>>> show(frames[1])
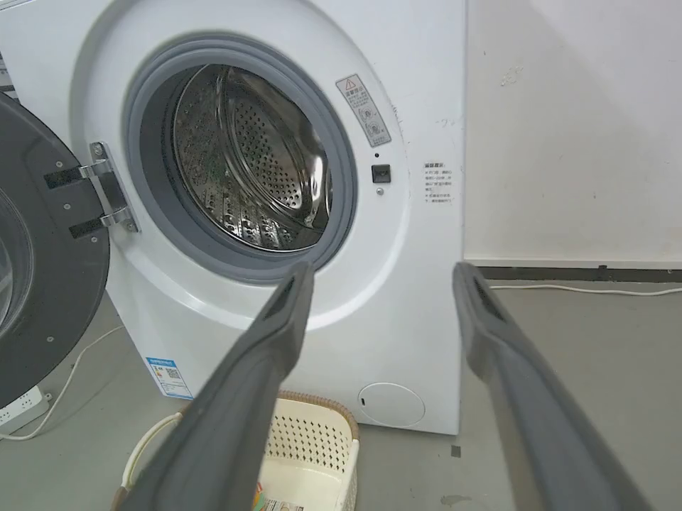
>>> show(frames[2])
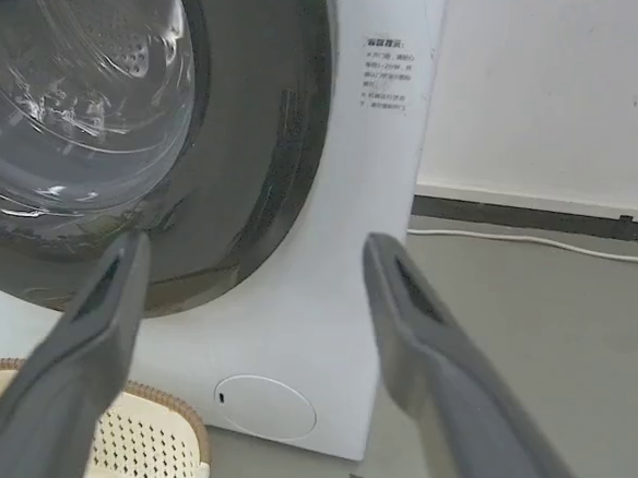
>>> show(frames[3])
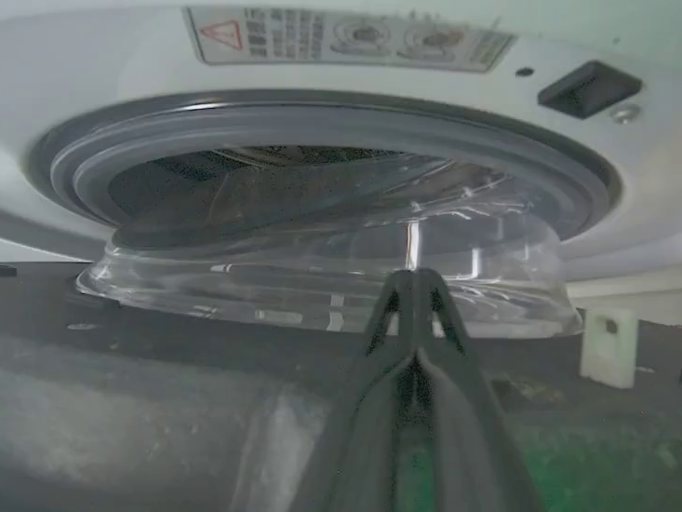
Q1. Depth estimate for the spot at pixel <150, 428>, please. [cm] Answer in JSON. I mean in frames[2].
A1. {"answer_cm": 53.9}

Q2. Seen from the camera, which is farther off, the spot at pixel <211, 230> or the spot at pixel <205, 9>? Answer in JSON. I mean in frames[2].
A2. {"answer": "spot at pixel <211, 230>"}

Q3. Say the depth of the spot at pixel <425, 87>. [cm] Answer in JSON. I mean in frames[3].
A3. {"answer_cm": 13.0}

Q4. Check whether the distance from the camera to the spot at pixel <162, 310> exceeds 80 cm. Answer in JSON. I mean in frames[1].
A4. {"answer": false}

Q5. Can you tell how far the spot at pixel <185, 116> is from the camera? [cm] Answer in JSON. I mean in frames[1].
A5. {"answer_cm": 55.4}

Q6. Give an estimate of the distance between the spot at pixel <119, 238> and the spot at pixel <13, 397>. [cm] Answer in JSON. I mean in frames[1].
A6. {"answer_cm": 25.8}

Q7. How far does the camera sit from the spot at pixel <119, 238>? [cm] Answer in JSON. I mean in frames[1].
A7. {"answer_cm": 57.5}

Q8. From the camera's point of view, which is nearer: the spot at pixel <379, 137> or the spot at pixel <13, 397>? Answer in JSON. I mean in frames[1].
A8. {"answer": "spot at pixel <379, 137>"}

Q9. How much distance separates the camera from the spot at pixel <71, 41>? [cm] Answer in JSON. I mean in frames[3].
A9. {"answer_cm": 12.1}

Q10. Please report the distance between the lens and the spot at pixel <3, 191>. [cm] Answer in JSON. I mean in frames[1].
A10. {"answer_cm": 43.8}

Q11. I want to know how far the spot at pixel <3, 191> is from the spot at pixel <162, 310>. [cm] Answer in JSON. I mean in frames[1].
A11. {"answer_cm": 27.0}

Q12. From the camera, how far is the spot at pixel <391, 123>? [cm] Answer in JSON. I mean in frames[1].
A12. {"answer_cm": 38.0}

